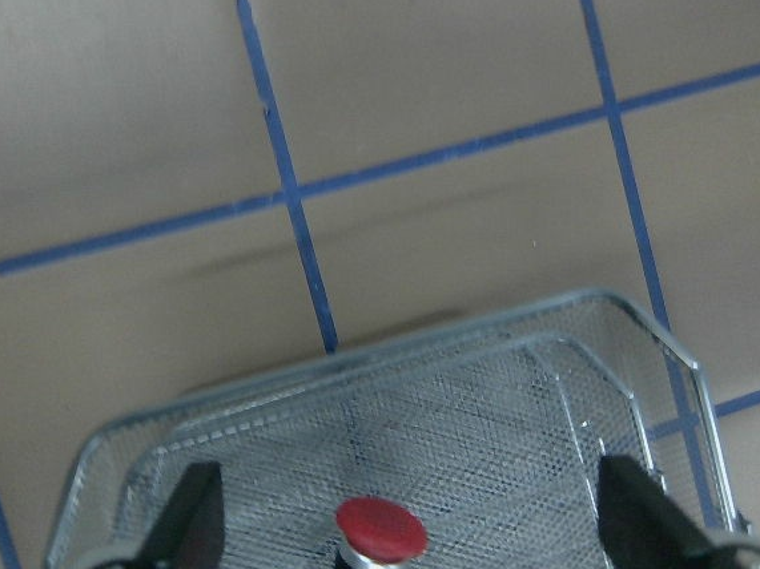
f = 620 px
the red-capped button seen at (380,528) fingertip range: 0.174 m
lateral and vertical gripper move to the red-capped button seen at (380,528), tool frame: 0.003 m left, then 0.100 m down
